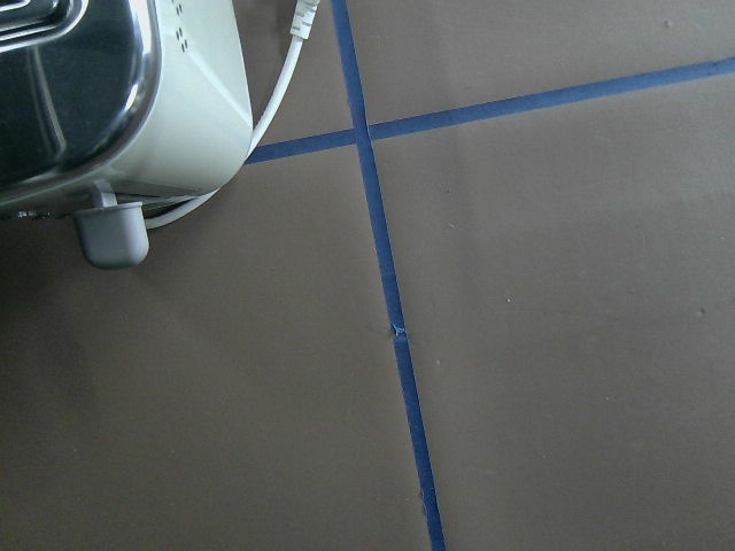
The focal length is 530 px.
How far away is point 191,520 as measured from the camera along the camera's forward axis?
0.378m

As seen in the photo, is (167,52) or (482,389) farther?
(482,389)

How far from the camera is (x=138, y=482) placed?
37.5 centimetres

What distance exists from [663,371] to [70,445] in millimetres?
415

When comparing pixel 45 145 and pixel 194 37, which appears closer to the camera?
pixel 45 145

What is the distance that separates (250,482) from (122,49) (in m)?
0.299

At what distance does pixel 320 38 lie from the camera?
0.343m

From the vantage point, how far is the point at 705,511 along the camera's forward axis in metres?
0.380

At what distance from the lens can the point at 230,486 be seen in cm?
37.6

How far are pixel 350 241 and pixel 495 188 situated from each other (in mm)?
102

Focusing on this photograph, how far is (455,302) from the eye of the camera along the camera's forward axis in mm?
363

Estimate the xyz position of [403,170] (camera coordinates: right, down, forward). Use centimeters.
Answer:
(2.3, -7.2, 35.3)

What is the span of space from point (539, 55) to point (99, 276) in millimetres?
325

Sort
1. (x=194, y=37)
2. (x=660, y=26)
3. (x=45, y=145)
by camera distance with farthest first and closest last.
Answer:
(x=660, y=26), (x=194, y=37), (x=45, y=145)

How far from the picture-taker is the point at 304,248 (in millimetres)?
358

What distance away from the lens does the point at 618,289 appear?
363 millimetres

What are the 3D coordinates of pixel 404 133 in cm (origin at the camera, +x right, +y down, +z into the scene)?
(2.4, -9.5, 35.0)

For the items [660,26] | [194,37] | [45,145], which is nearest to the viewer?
[45,145]

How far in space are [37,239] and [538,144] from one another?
338 mm

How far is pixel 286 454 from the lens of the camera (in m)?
0.374

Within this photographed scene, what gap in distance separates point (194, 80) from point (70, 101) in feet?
0.180

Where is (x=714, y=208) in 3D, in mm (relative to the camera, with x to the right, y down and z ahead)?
(232, -47, 357)

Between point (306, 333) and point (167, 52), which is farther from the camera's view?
point (306, 333)
